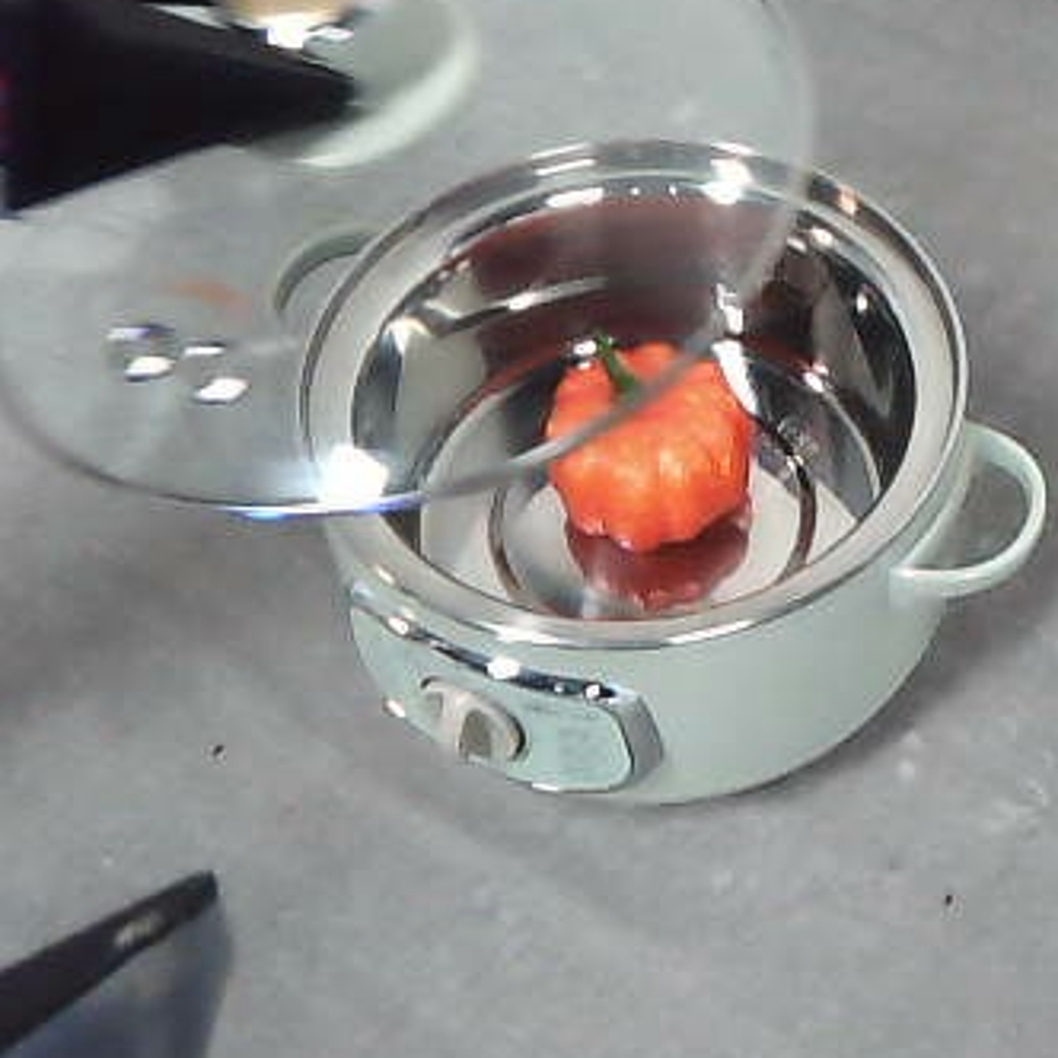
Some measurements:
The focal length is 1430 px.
how wide the pot near x=572, y=664 is (millimeters)?
Roughly 239 mm.

